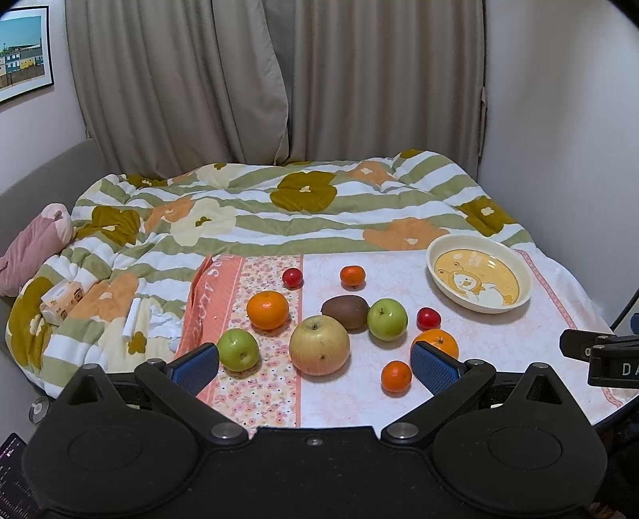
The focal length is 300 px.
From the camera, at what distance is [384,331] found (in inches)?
14.11

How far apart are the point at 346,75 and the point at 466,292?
1221mm

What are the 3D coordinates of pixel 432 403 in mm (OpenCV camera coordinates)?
(33, 35, 72)

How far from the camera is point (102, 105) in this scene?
1.101m

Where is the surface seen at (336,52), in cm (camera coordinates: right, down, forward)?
(10.2, -101.9, 106.5)

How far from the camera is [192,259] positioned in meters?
0.870

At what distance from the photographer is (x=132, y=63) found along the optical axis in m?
0.988

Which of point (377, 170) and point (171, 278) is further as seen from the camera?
point (377, 170)

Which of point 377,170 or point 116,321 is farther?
point 377,170

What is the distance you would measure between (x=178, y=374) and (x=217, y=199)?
43.35 inches

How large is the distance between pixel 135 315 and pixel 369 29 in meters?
1.456

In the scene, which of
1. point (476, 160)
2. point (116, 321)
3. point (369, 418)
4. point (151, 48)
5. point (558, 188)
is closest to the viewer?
point (369, 418)

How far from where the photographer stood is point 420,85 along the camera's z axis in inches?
45.92

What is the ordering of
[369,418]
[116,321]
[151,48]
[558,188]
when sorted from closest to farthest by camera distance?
[369,418] → [116,321] → [558,188] → [151,48]

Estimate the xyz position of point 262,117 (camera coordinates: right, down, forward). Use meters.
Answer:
(-0.223, -0.699, 1.160)

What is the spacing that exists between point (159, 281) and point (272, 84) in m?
0.896

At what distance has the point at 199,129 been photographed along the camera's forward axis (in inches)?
49.53

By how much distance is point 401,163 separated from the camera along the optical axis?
1.259 m

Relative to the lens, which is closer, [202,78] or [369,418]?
[369,418]

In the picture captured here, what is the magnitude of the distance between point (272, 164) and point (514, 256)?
115.4cm

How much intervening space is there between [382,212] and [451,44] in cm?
101.7

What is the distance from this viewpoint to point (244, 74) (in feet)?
3.415

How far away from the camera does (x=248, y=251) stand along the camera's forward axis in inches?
34.77
